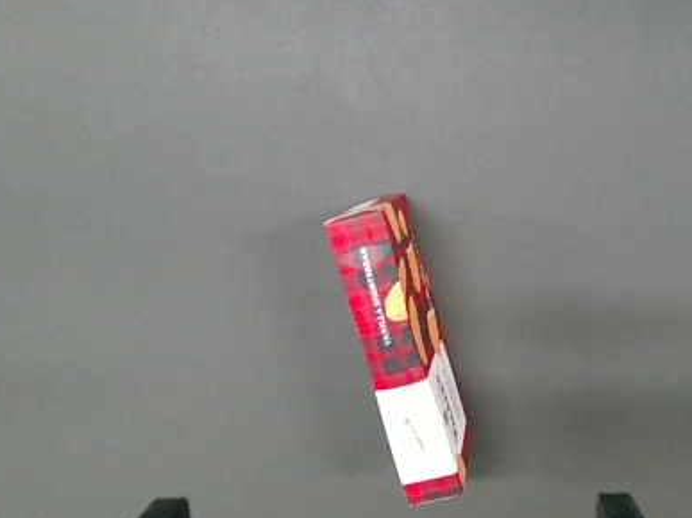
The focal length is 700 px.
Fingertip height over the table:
40.4 cm
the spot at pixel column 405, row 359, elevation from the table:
9.9 cm
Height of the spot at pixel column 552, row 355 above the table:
0.0 cm
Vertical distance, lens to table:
55.2 cm
